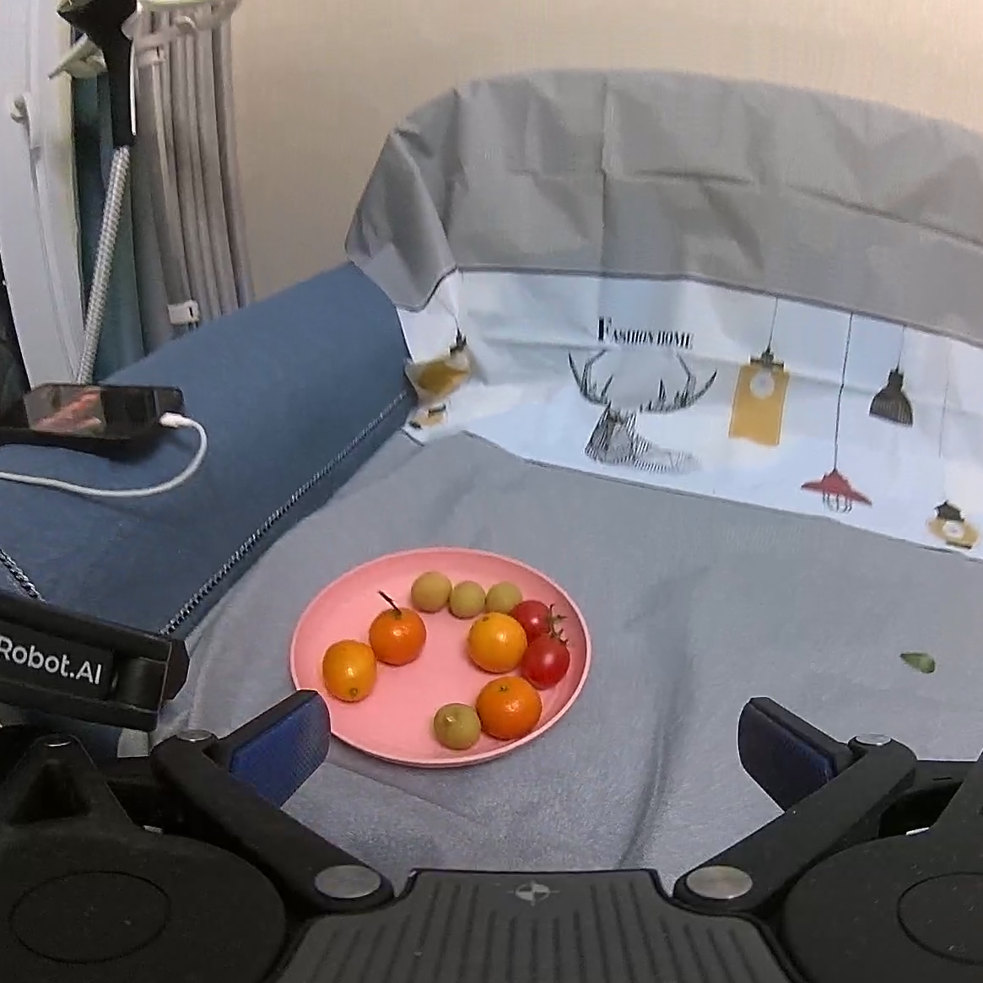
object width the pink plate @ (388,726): 20 cm.
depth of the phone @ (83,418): 35 cm.
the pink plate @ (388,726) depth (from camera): 37 cm.
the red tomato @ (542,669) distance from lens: 40 cm.
